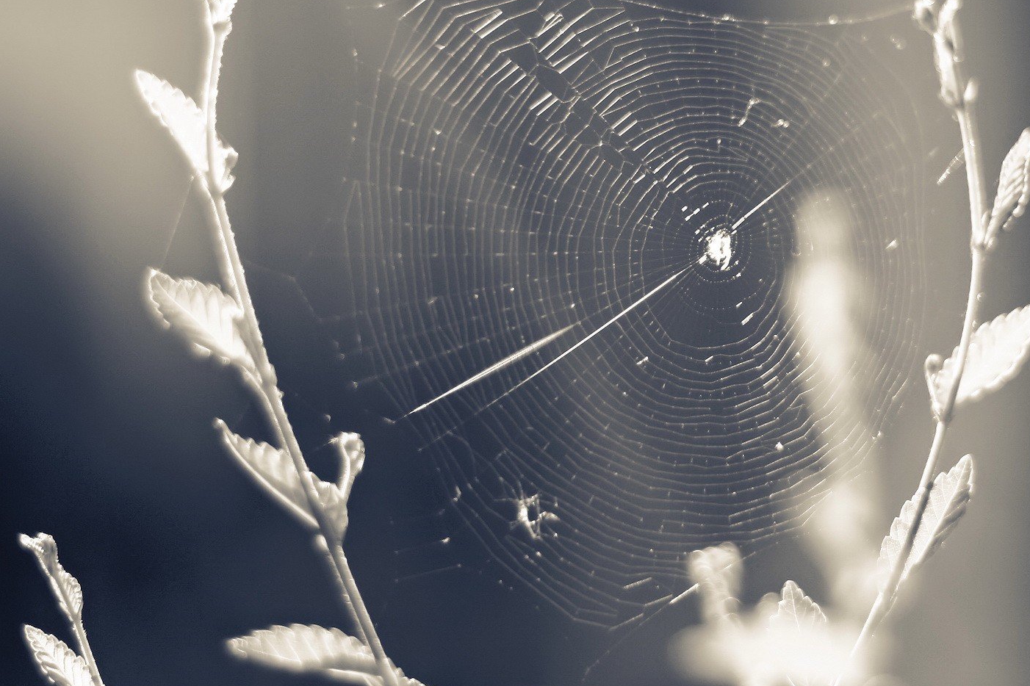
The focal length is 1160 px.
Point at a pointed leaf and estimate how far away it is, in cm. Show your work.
Pixel: (305, 649)
Endpoints: (228, 643), (375, 658)
Size in the image = √((375 - 228)² + (658 - 643)²) = 148 px
Actual size ≈ 2.1 cm
Distance = focal length · actual size / size in the image = 1160 · 2.1 / 148 = 16.5 cm
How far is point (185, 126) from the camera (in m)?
0.16
